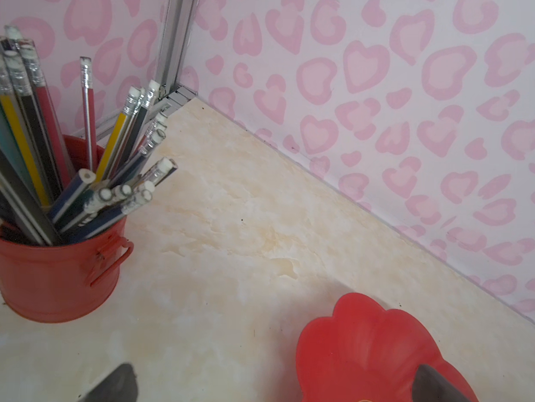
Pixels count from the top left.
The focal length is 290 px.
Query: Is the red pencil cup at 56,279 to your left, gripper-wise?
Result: Yes.
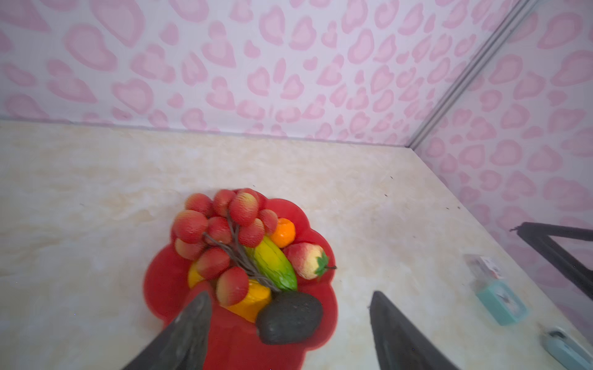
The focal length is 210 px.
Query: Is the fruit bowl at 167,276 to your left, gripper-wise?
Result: Yes.
